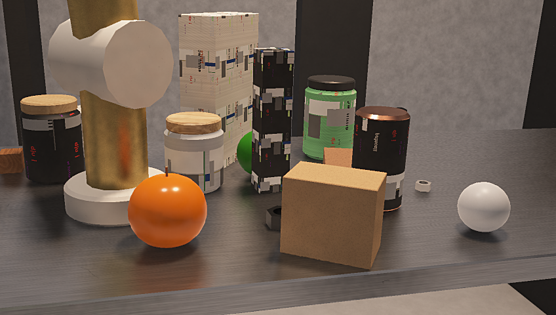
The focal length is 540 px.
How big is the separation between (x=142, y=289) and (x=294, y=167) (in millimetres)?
191

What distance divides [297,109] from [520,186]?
4.465 ft

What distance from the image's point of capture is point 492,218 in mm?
589

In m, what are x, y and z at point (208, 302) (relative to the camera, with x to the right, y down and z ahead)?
(-0.063, 0.131, 0.487)

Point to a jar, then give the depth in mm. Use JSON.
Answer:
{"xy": [328, 114], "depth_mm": 837}

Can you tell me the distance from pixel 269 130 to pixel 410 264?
0.828 feet

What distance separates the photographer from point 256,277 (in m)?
0.505

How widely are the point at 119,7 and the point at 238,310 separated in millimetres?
329

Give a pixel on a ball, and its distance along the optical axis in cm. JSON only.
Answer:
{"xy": [484, 207], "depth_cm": 58.9}

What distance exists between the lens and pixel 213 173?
0.702 meters

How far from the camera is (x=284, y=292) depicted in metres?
0.503

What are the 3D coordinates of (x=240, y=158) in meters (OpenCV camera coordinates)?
(-0.053, 0.001, 0.760)

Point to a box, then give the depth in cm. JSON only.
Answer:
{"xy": [332, 213], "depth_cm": 52.2}

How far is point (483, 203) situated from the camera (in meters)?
0.590

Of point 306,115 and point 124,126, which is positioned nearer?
point 124,126

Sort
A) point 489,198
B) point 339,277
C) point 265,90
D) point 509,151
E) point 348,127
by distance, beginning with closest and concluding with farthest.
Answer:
1. point 339,277
2. point 489,198
3. point 265,90
4. point 348,127
5. point 509,151

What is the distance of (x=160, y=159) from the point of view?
2.775ft

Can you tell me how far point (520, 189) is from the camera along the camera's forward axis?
0.760 metres

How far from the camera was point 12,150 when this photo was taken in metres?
0.768

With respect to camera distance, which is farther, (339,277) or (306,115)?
(306,115)
